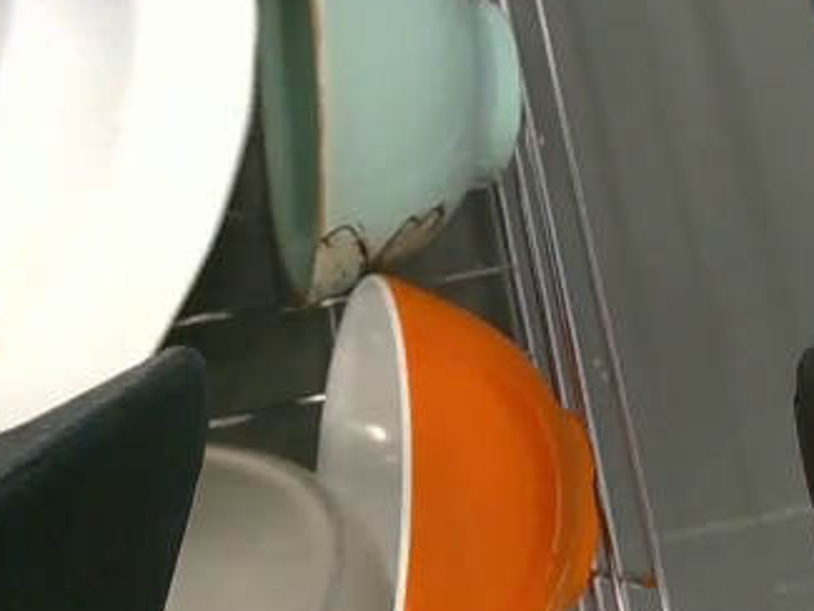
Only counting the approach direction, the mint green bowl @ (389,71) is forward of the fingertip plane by 10 centimetres.
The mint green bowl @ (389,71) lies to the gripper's left.
